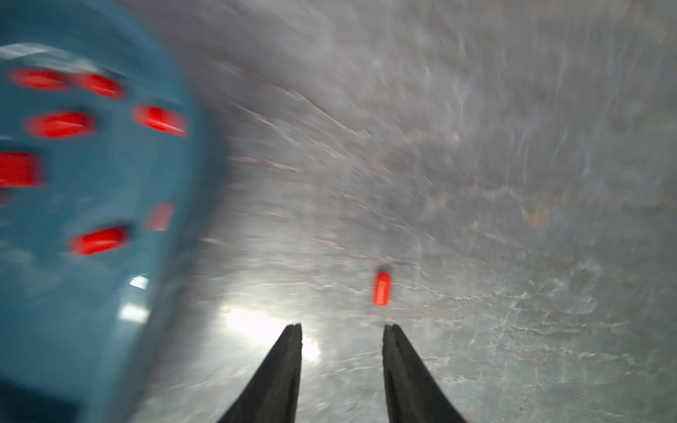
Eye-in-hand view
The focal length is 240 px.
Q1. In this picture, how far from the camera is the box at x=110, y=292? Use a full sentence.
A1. The camera sees the box at x=110, y=292 at a depth of 14.7 cm.

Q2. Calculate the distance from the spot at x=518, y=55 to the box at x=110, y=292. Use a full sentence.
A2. The segment joining the spot at x=518, y=55 and the box at x=110, y=292 has a length of 30.3 cm.

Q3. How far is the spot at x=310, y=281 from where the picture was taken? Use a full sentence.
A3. The distance between the lens and the spot at x=310, y=281 is 15.9 cm.

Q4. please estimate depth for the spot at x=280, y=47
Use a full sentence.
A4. The estimated depth of the spot at x=280, y=47 from the camera is 14.9 cm.

